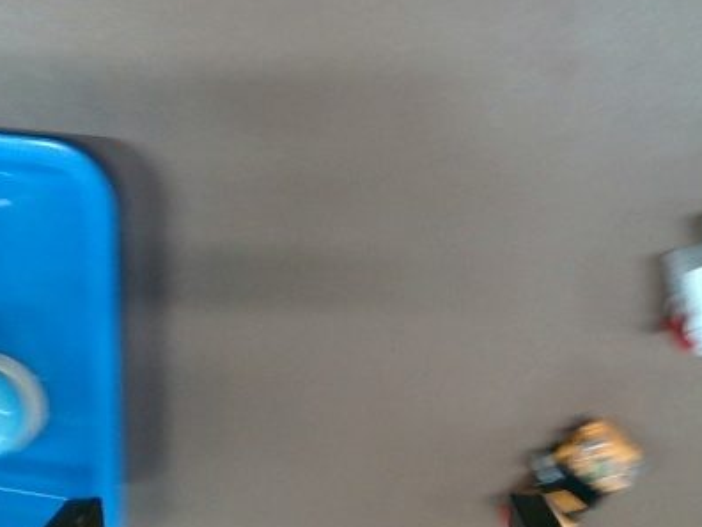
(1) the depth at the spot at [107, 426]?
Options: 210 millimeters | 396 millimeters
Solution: 396 millimeters
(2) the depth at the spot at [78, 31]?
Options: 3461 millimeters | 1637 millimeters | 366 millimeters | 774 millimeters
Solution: 366 millimeters
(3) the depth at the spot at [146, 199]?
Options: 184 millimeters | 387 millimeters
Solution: 387 millimeters
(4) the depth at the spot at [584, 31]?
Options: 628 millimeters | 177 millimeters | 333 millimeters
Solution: 333 millimeters
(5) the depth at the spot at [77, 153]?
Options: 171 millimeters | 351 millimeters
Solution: 351 millimeters
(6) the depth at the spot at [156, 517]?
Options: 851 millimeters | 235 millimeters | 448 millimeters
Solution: 448 millimeters
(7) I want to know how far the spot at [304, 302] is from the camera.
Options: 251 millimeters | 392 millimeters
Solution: 392 millimeters
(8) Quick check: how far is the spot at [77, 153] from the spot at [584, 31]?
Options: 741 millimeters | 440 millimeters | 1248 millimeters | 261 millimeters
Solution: 261 millimeters
